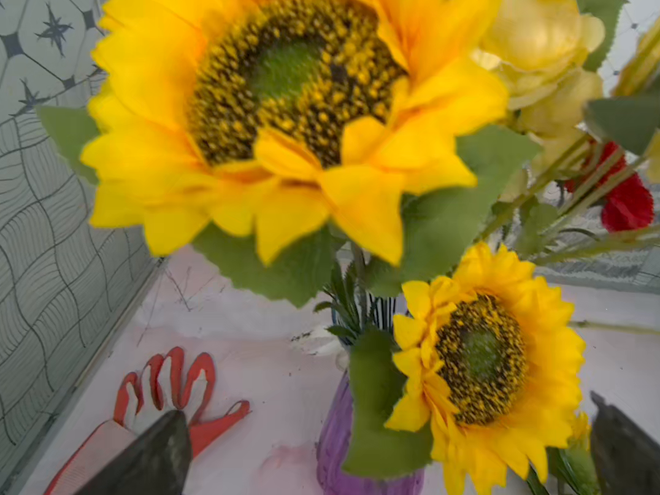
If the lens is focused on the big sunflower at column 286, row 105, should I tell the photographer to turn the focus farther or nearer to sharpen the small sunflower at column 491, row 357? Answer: farther
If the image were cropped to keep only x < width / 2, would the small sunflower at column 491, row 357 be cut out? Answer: yes
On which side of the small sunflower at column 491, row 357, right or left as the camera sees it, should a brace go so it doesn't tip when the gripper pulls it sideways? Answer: left
